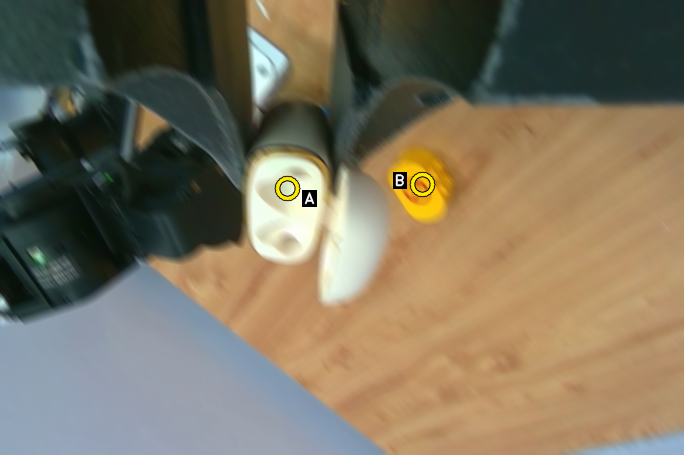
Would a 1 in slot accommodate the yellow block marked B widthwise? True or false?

false

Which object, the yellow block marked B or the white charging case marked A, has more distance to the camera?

the yellow block

